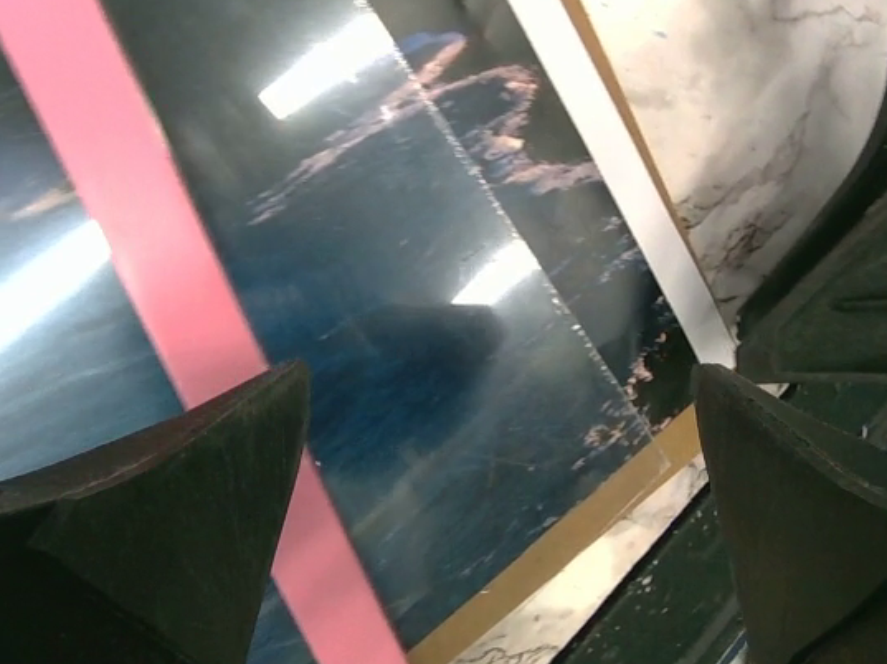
The gap from the gripper tips to the pink bar at pixel (x=56, y=37) is around 14 cm.
